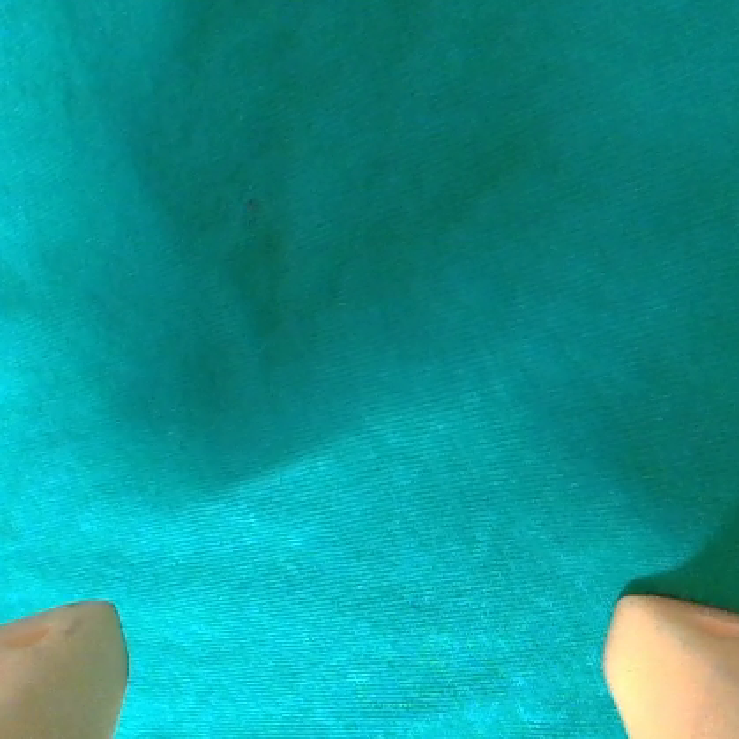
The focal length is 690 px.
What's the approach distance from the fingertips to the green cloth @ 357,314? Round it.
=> 2 cm
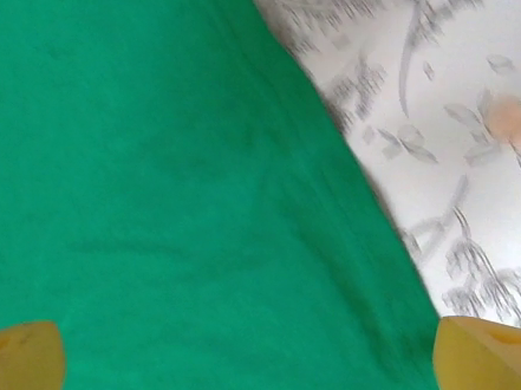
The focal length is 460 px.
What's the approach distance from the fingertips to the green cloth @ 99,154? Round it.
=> 14 cm
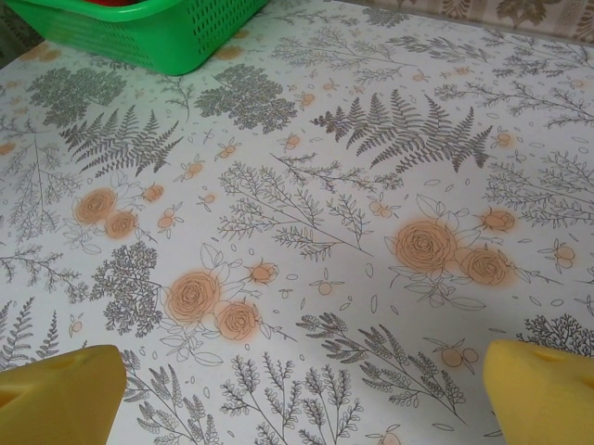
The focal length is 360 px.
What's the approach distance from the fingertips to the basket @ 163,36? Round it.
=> 35 cm
